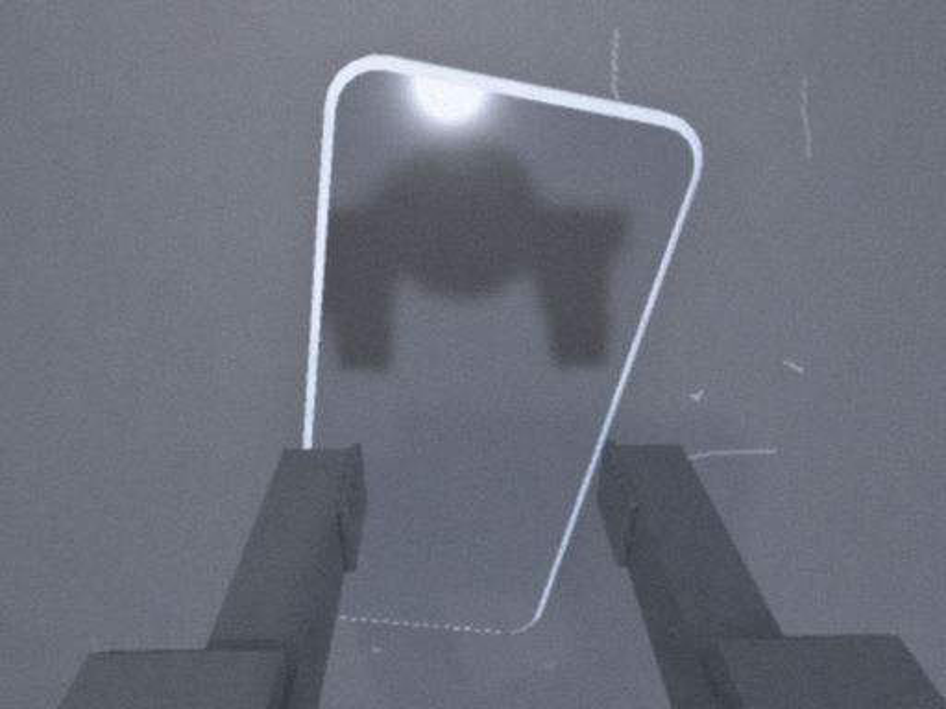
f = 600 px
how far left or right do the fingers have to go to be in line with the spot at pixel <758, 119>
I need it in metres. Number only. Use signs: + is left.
-0.055

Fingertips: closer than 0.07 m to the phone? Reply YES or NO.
YES

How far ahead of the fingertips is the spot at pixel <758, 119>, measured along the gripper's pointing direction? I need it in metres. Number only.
0.033

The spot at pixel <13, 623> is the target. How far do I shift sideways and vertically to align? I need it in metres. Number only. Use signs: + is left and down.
(0.139, 0.083)

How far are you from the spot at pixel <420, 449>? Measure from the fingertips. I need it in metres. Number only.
0.031

